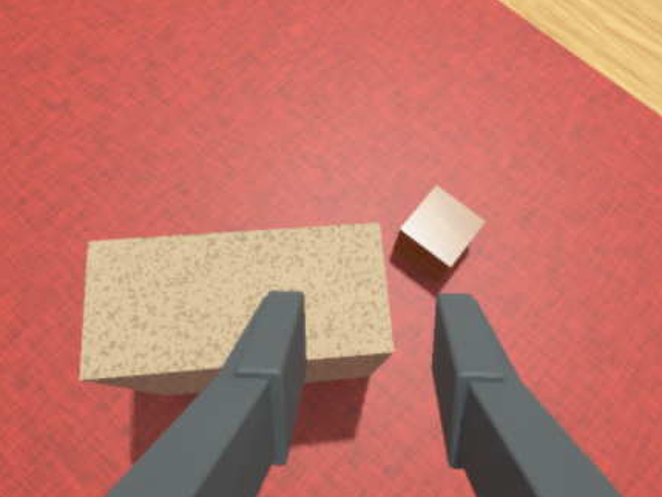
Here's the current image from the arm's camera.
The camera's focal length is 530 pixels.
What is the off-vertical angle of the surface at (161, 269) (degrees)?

90°

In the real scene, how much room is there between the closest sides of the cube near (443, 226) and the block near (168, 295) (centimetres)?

3 centimeters

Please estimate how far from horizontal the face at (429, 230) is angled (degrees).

0°

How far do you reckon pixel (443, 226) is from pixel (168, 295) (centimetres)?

15 centimeters

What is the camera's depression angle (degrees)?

72°

